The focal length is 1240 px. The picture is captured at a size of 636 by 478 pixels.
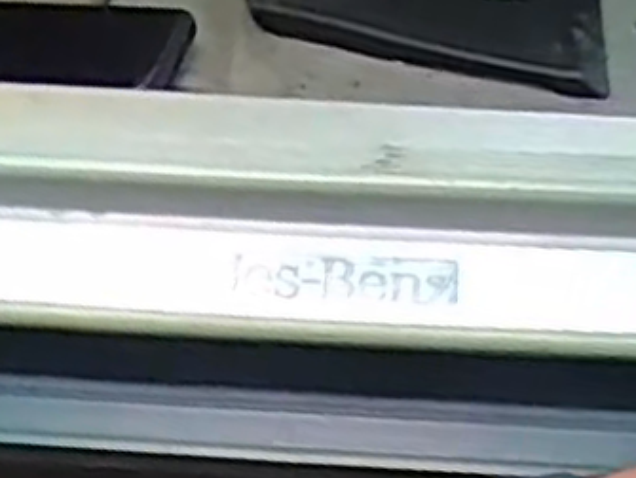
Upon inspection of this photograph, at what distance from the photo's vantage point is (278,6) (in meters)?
0.81

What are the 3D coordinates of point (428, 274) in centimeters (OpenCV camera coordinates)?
(4.6, 1.5, 51.8)

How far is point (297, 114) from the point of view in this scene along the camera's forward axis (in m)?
0.53

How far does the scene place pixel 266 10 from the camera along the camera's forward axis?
81.3 centimetres

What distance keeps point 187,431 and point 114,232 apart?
0.09 meters

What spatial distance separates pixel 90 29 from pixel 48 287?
0.733ft

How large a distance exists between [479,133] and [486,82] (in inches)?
10.37

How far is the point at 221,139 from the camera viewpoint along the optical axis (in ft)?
1.70

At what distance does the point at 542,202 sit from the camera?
51.1cm

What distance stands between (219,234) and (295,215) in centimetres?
3.3

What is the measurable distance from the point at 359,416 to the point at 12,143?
18.6 centimetres

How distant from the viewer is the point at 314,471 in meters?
0.52

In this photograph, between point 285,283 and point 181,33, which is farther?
point 181,33

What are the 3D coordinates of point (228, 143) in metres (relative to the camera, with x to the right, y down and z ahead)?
(-0.037, -0.040, 0.517)

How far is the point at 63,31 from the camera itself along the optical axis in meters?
0.72

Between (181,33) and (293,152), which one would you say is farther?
(181,33)

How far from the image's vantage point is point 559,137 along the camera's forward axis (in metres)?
0.53

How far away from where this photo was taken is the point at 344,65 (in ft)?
2.62

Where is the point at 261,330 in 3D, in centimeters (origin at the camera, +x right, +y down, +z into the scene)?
(-2.3, 3.7, 49.7)

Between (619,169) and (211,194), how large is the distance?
16.8 cm

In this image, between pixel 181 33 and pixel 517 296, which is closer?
pixel 517 296
